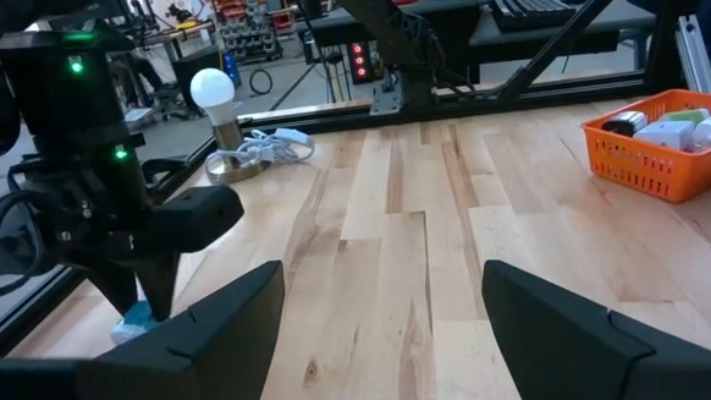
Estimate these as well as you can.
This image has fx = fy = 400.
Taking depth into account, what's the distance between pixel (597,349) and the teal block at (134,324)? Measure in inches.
12.5 in
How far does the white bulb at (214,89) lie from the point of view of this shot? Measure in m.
0.538 m
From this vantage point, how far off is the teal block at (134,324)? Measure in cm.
29.5 cm
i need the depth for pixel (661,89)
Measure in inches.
23.3 in
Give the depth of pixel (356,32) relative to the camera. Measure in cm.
97.4 cm
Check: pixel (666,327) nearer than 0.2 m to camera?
no
